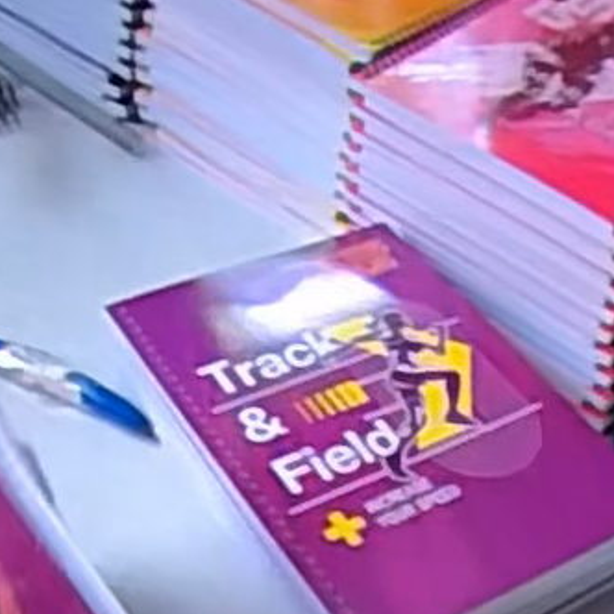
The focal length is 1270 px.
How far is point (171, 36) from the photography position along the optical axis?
26.96 inches

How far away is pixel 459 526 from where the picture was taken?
18.56 inches

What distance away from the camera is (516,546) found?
461 mm

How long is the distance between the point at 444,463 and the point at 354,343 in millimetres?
74

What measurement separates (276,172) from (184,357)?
0.573ft

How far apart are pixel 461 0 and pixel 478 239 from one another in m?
0.152

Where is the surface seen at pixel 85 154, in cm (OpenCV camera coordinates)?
(-12.3, -8.5, 71.2)

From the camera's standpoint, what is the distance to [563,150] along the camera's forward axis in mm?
565

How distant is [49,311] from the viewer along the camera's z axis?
60.2 cm

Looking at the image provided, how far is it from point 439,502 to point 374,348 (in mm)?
83

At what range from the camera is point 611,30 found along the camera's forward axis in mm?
643

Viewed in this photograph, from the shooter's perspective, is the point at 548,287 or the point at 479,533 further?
the point at 548,287

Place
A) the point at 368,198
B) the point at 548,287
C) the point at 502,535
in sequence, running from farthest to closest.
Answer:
the point at 368,198 → the point at 548,287 → the point at 502,535

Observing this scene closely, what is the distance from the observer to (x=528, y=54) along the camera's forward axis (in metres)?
0.617

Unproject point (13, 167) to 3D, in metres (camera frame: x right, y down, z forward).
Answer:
(-0.160, -0.076, 0.700)

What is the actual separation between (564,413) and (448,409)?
0.162 ft

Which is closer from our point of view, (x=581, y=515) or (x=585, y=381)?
(x=581, y=515)

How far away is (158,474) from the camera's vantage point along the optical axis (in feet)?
1.803

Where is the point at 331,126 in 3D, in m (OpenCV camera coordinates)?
(0.012, -0.089, 0.624)

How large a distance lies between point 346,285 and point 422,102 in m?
0.091

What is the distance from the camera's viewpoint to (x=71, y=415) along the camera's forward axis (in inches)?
22.08

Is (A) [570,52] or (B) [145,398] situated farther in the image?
(A) [570,52]

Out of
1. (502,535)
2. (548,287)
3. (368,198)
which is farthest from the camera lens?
(368,198)
